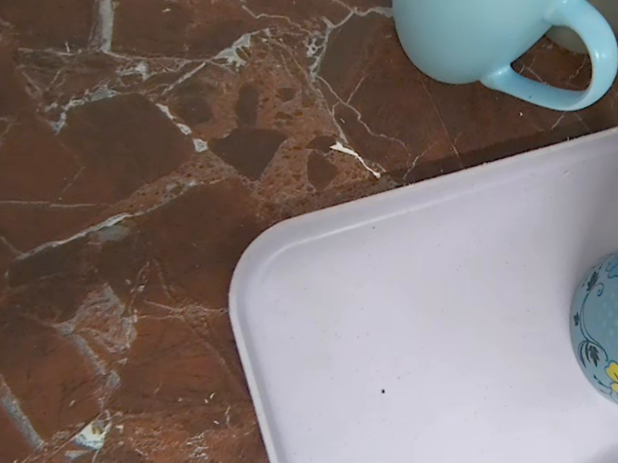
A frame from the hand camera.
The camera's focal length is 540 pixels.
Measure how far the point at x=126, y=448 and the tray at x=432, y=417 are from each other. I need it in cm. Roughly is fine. About 13 centimetres.
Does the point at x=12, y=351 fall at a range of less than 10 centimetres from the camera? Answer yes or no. No
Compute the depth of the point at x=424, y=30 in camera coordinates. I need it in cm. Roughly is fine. The depth is 24 centimetres.
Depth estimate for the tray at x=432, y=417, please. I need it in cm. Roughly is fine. Somewhere near 25 centimetres.
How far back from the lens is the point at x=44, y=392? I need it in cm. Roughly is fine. About 25 centimetres from the camera.
